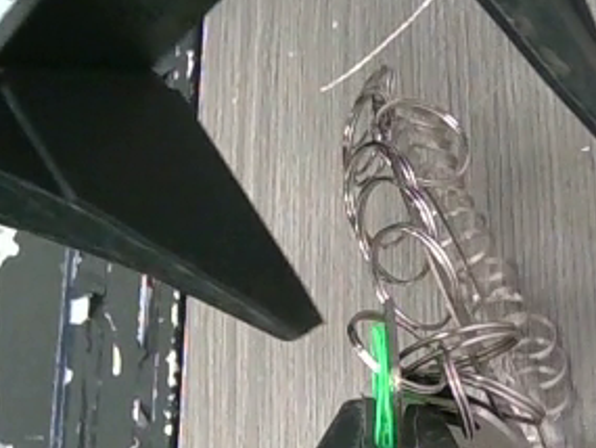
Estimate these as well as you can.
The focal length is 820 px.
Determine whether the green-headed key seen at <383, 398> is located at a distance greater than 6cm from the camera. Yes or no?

Yes

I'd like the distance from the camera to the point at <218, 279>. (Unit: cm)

18.8

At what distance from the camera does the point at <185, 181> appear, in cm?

20.1

